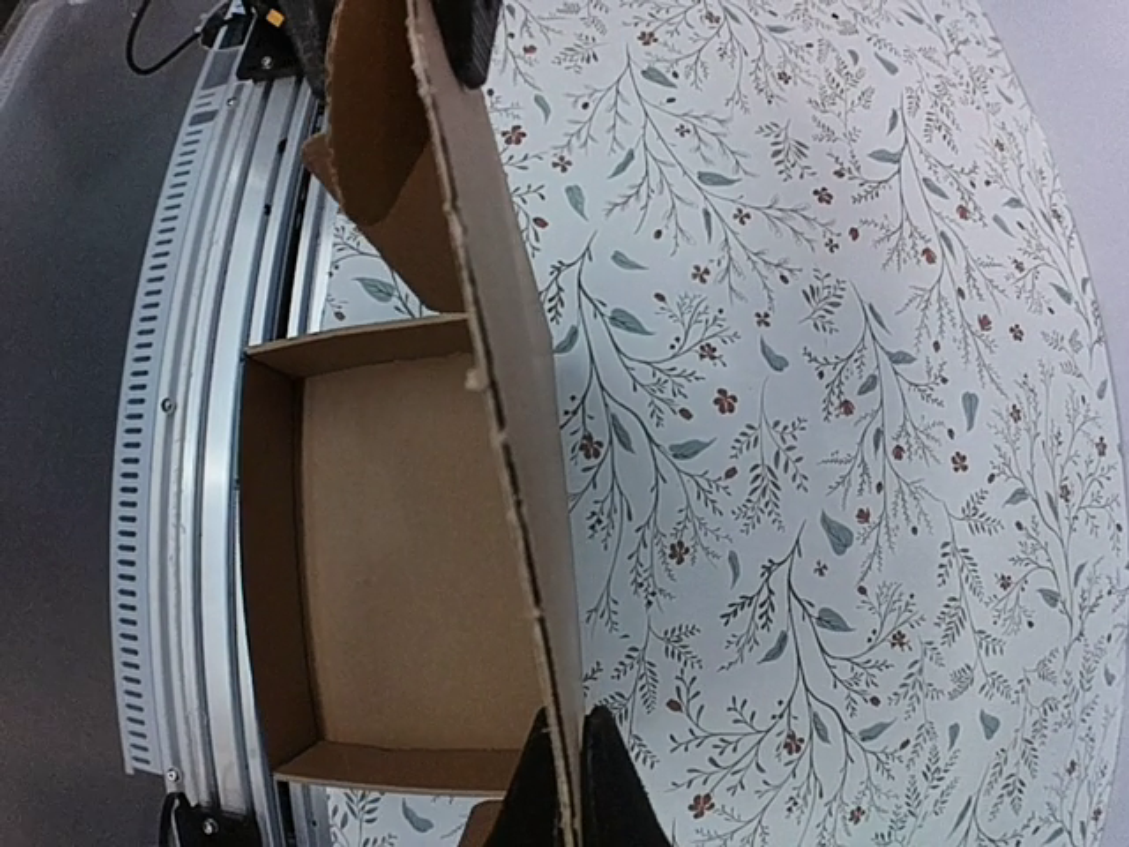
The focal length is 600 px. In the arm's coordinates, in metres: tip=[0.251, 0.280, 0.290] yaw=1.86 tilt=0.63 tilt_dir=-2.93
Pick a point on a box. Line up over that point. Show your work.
Box: at (410, 590)
Spot straight below the gripper: (549, 592)
Error right in the picture ≈ -0.088 m
Error up in the picture ≈ 0.002 m
Picture right, in the arm's axes = (cos(yaw), sin(yaw)) = (cos(1.86), sin(1.86)) = (-0.285, 0.958)
Picture up, in the arm's axes = (-sin(yaw), cos(yaw)) = (-0.958, -0.285)
Move = error right × picture right + error up × picture up = -0.088 × (-0.285, 0.958) + 0.002 × (-0.958, -0.285) = (0.023, -0.085) m
New position = tip + move = (0.251, 0.280) + (0.023, -0.085) = (0.274, 0.195) m
Distance to move = √(0.023² + (-0.085)²) = 0.088 m
Lined up before the move (within 0.02 m)? 0.088 ≥ 0.02, so no
